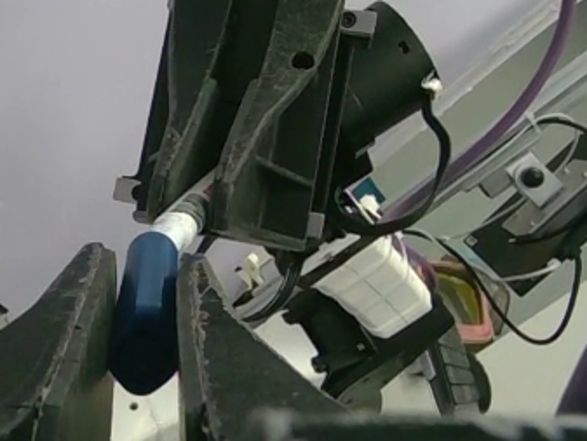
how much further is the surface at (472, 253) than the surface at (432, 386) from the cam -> around 6.7 inches
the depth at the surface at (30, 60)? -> around 27.2 inches
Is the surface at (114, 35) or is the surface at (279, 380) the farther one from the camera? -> the surface at (114, 35)
